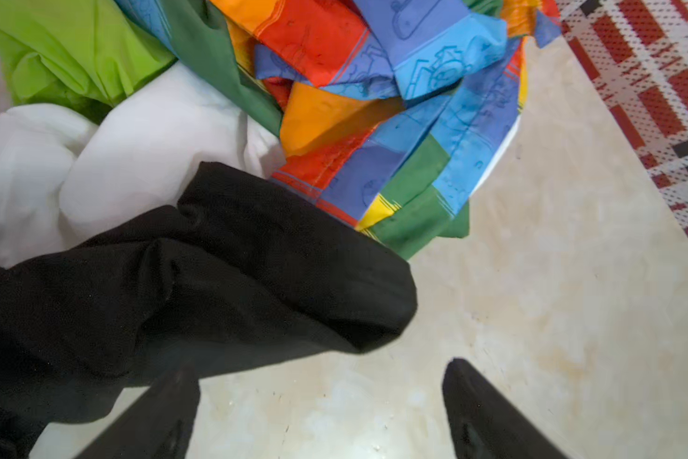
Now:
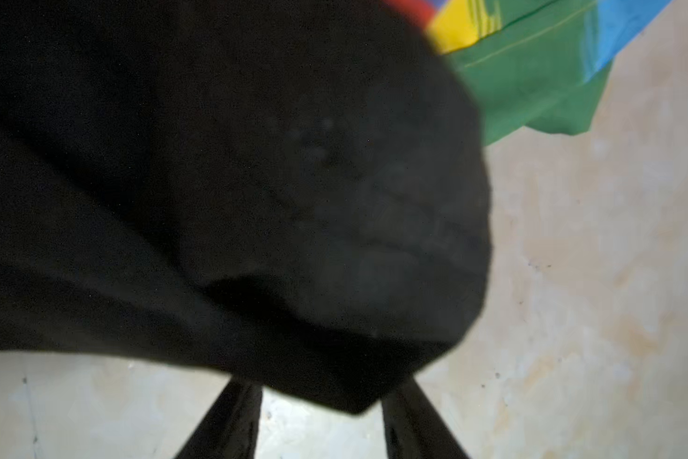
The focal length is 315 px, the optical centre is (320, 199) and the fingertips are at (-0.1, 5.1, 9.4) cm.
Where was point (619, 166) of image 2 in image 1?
[522, 245]
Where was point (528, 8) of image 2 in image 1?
[408, 199]
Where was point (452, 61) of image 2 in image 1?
[386, 223]
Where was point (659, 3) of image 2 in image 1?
[472, 182]
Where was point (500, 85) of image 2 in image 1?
[415, 226]
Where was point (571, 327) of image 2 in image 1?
[512, 361]
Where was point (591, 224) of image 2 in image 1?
[512, 284]
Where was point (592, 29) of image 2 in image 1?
[442, 199]
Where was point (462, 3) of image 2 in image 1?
[379, 204]
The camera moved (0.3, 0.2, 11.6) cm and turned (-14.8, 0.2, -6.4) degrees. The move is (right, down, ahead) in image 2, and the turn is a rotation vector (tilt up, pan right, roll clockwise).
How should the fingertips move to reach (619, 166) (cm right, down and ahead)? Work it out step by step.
Match in image 1: (522, 245)
Lens distortion: small
Without the rotation = (522, 245) rotated by (14.8, -0.2, 6.4) degrees = (516, 185)
Disparity in x = 516 - 619 = -103 px
Pixels from centre = 516 - 320 = 196 px
Depth = (focal length * move right - pixels from centre * move ahead) / disparity = (315 * 0.3 - 196 * 11.6) / (-103) = (94.5 - 2273.6) / (-103) = -2179.1 / (-103) = 21.2 cm
Right of the camera = (x - centre x) * depth / focal length = (619 - 320) * 21.2 / 315 = 20.1 cm
Down from the camera = (y - centre y) * depth / focal length = (166 - 199) * 21.2 / 315 = -2.2 cm
Offset = (right, down, depth) - fingertips = (20.1, -2.2, 21.2) - (-0.1, 5.1, 9.4) = (20.2, -7.3, 11.8) cm
Between the fingers? no
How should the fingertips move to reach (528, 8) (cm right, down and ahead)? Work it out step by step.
Match in image 1: (408, 199)
Lens distortion: small, but non-square pixels can throw off triangulation
Estimated depth: about 8.9 cm
Right of the camera: about 5.9 cm
Down from the camera: about -5.0 cm
Offset = (right, down, depth) - fingertips = (5.9, -5.0, 8.9) - (-0.1, 5.1, 9.4) = (6.0, -10.1, -0.5) cm
Between the fingers? no
